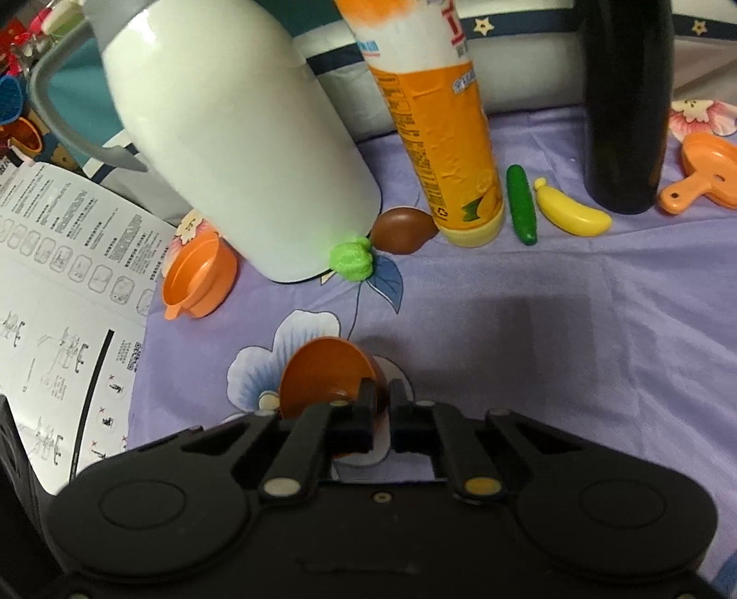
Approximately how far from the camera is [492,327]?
0.687 ft

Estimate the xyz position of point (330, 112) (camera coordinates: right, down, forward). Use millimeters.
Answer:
(-39, -145, 228)

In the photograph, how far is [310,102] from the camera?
0.204m

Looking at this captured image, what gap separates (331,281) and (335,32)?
230 mm

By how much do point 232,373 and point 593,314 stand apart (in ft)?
0.936

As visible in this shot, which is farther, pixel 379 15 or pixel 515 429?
pixel 379 15

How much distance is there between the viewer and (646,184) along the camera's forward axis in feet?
0.584

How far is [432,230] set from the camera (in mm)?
258

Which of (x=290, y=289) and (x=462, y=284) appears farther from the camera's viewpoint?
(x=290, y=289)

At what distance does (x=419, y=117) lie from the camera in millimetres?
157

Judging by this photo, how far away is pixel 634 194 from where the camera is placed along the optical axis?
0.188m

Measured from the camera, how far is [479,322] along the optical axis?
0.706ft

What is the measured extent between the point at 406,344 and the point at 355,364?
0.219ft

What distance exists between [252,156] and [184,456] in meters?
0.194

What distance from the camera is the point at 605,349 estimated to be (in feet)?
0.565

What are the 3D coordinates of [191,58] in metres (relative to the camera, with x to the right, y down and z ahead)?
(-0.110, -0.141, 0.136)

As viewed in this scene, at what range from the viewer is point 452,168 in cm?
18.3

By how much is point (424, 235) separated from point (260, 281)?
0.167m

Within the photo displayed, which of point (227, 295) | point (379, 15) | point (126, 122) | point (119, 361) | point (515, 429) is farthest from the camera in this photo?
point (119, 361)

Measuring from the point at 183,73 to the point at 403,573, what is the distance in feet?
0.760

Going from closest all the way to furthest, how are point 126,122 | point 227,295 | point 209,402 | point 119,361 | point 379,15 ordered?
1. point 379,15
2. point 126,122
3. point 209,402
4. point 227,295
5. point 119,361

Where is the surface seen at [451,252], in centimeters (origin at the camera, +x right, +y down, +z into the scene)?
(5.2, -3.8, 24.7)

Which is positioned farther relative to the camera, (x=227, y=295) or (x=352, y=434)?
(x=227, y=295)
